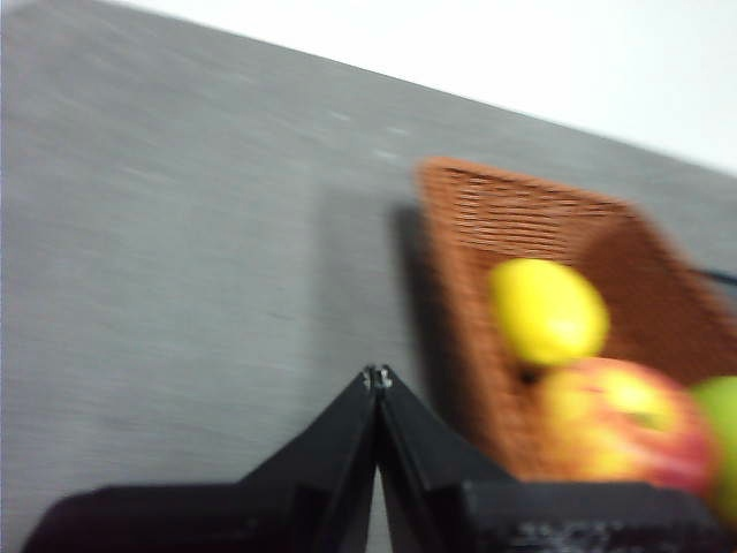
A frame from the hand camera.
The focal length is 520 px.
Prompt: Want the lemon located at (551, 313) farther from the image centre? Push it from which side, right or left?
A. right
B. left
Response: B.

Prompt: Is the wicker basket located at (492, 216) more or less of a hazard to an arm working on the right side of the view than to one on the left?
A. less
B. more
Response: B.

